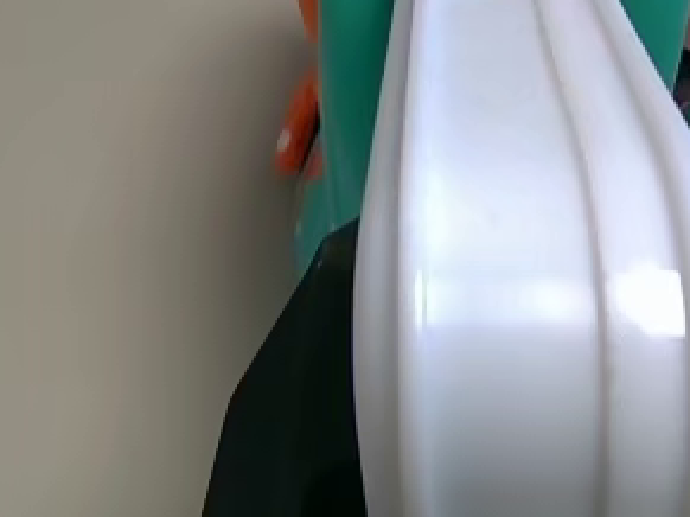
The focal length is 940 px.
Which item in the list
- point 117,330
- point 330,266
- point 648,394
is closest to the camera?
point 648,394

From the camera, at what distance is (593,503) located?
7.3 centimetres

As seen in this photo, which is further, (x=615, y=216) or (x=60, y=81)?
(x=60, y=81)

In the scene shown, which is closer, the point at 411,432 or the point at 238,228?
the point at 411,432

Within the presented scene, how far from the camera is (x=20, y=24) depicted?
0.481m

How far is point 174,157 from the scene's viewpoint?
1.376 feet

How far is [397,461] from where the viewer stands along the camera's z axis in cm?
7.5

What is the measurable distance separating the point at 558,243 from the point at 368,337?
0.70 inches

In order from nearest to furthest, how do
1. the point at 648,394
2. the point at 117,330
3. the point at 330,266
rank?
the point at 648,394, the point at 330,266, the point at 117,330

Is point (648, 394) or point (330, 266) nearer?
point (648, 394)

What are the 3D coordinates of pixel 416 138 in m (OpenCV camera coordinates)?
(0.007, -0.011, 0.087)

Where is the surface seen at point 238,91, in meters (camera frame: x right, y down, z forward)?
(-0.050, -0.080, 0.453)

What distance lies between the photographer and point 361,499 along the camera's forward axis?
0.080 meters

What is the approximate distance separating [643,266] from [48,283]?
32.3cm

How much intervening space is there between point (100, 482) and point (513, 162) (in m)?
0.259

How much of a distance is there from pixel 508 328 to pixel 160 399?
0.274 meters

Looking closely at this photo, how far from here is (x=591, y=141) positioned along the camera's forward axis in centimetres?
8.5

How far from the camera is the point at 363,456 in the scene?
77mm

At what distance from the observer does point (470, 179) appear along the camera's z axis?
0.272 ft

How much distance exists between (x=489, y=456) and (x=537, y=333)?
0.034 feet

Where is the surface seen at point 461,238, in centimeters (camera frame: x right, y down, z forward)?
(1.0, -0.2, 7.9)

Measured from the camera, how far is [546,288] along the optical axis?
0.247 feet

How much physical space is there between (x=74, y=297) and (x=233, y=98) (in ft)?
0.439
